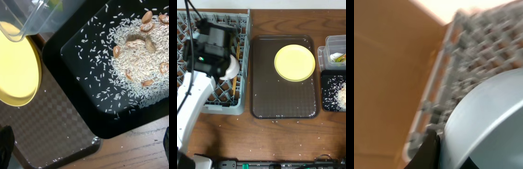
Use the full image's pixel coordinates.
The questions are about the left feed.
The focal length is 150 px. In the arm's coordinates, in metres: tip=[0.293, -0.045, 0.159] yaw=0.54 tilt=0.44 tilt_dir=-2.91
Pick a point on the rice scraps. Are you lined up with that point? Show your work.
Rice scraps: at (158, 61)
Where the gripper would land: (130, 77)
Error right in the image ≈ 0.037 m
Error up in the image ≈ 0.029 m
Image right, in the arm's axes = (cos(yaw), sin(yaw)) = (cos(0.54), sin(0.54)) = (0.858, 0.514)
Image up, in the arm's axes = (-sin(yaw), cos(yaw)) = (-0.514, 0.858)
Move = error right * image right + error up * image up = 0.037 * (0.858, 0.514) + 0.029 * (-0.514, 0.858) = (0.017, 0.044) m
Target = tip + move = (0.293, -0.045) + (0.017, 0.044) = (0.310, -0.001) m
Length of the move = sqrt(0.017^2 + 0.044^2) = 0.047 m
Lined up (within 0.02 m)? 0.047 >= 0.02, so no
